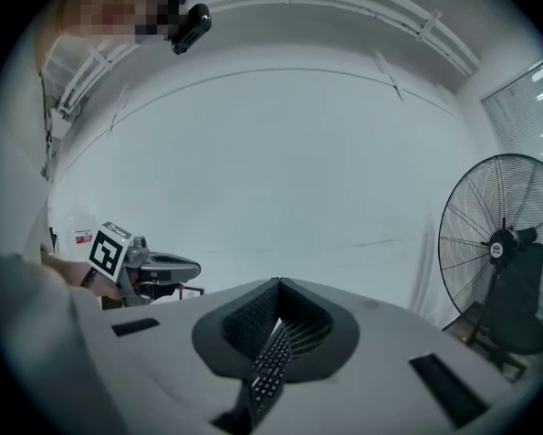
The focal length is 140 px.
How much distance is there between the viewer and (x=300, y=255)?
1.972 feet

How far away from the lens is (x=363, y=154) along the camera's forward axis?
22.78 inches

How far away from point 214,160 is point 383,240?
3.088ft

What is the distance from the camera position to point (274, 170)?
617mm

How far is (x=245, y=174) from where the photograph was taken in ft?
2.060

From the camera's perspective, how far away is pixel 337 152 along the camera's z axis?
23.30 inches

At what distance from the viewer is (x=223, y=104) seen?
25.19 inches

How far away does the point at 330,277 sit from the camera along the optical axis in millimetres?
587

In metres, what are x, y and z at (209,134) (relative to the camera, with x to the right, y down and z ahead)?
(-0.338, -0.441, 0.643)

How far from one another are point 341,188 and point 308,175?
168 mm

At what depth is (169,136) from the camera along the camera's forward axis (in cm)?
65.9

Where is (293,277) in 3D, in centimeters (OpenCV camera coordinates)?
(9.9, 27.6, 60.1)

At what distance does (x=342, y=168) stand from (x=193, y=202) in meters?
0.755

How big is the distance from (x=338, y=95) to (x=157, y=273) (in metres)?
1.070
